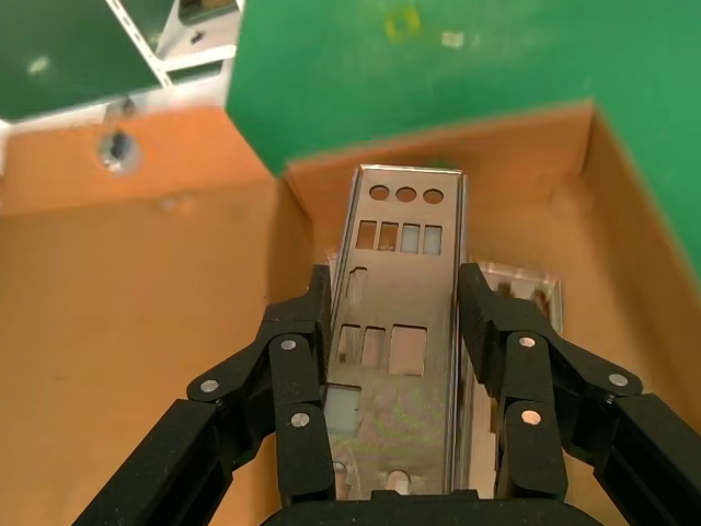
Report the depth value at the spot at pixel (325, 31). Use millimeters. 434 mm
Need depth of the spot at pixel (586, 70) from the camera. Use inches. 13.2 in
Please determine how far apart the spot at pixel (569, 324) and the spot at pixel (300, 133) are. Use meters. 0.237 m
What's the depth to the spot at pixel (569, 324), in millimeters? 239 mm
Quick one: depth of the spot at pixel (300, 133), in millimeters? 368 mm
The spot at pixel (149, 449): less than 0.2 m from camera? yes
